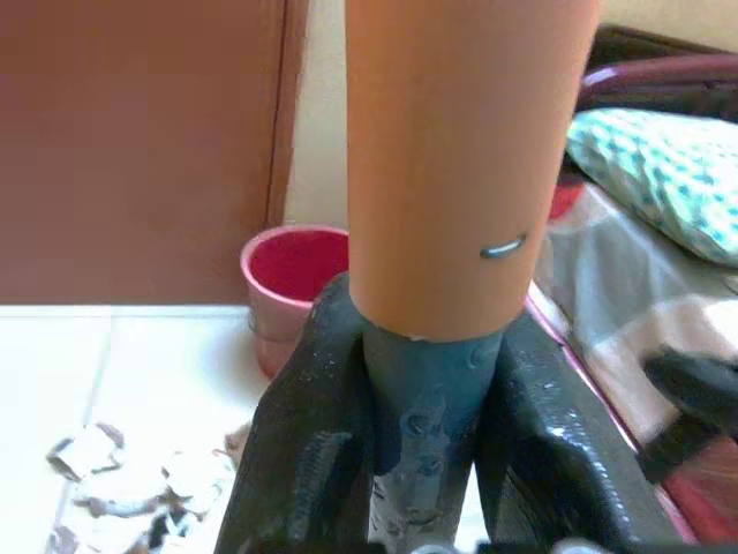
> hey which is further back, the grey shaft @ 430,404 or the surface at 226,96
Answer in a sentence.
The surface at 226,96 is more distant.
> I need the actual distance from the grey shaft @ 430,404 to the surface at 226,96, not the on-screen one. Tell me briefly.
36.7 inches or so.
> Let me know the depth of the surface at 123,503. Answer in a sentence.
I'd estimate 30.0 inches.
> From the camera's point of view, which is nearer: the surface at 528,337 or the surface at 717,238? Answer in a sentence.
The surface at 528,337 is the nearer one.
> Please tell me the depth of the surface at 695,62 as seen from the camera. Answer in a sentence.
It's 35.7 inches away.
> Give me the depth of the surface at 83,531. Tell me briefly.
About 28.8 inches from the camera.
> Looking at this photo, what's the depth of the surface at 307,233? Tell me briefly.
Somewhere near 40.7 inches.
